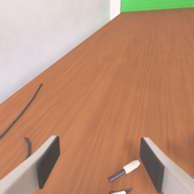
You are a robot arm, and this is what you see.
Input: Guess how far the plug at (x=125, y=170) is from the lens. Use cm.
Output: ~17.5 centimeters
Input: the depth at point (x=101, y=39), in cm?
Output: ~67.6 centimeters
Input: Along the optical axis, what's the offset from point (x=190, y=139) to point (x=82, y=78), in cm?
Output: ~18.6 centimeters
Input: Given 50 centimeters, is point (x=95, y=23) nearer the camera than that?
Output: Nope
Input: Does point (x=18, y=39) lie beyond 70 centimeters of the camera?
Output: Nope
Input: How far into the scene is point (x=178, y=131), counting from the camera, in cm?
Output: ~21.8 centimeters
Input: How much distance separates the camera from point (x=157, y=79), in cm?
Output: ~33.9 centimeters
